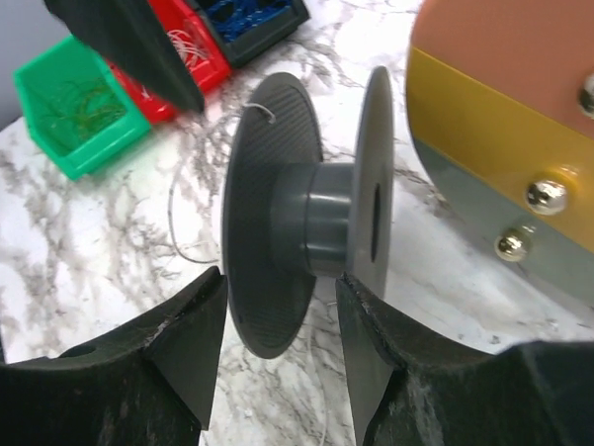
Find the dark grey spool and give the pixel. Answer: (281,223)
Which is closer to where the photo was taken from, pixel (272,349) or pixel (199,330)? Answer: pixel (199,330)
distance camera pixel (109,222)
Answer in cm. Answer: 46.5 centimetres
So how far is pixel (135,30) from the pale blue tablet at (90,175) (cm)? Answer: I can't spot any pale blue tablet.
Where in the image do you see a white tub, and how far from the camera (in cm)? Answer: I'd need a view that shows the white tub, and this one doesn't.
